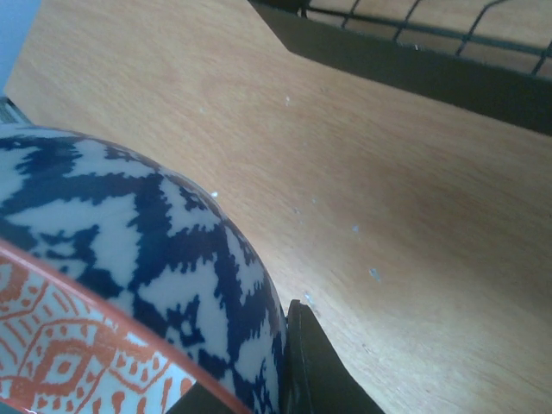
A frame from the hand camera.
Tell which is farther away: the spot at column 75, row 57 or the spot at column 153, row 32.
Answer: The spot at column 75, row 57
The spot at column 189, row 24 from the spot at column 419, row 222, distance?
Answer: 267 millimetres
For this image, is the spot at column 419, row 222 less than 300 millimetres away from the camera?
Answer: Yes
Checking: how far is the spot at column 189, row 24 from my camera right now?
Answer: 312 millimetres
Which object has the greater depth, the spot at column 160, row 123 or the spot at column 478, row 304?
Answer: The spot at column 160, row 123
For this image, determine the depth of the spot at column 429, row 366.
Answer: 183 millimetres
